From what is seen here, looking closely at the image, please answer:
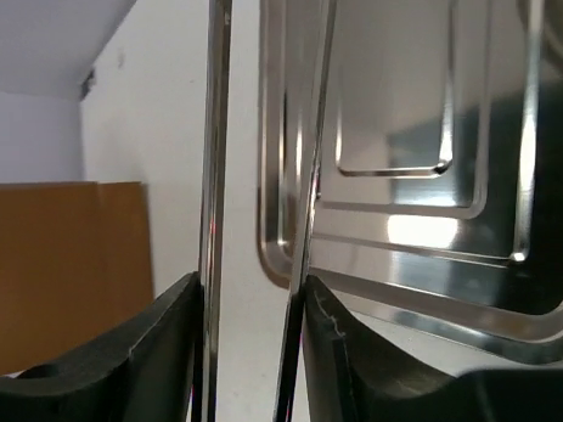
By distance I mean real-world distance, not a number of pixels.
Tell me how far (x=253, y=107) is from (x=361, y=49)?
0.133 m

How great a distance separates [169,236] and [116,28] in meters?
0.373

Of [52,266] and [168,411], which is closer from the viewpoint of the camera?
[168,411]

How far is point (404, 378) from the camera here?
71mm

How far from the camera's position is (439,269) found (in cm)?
26.0

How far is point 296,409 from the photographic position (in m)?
0.368

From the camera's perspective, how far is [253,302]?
1.377 feet

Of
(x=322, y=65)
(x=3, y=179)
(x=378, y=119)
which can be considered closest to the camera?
(x=378, y=119)

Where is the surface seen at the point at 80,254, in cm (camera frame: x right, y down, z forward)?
(-24.6, 5.4, 57.6)

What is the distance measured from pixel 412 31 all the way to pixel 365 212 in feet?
0.360

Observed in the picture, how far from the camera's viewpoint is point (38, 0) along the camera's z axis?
2.133 feet

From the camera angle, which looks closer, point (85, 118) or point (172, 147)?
point (172, 147)

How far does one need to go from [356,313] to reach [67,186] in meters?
0.420

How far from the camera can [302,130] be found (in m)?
0.360

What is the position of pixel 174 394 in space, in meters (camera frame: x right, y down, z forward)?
(-0.024, 0.041, 0.104)

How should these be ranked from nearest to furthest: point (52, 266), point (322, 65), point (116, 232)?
1. point (322, 65)
2. point (52, 266)
3. point (116, 232)

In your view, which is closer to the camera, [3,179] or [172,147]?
[172,147]

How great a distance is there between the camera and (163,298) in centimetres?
11.7

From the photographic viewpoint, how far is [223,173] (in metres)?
0.468

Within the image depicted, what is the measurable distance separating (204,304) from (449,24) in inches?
7.96

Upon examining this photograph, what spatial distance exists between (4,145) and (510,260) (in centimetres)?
94.7

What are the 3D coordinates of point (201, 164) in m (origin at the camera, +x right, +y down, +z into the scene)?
(-0.084, -0.048, 0.499)

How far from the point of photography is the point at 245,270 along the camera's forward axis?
1.415 ft
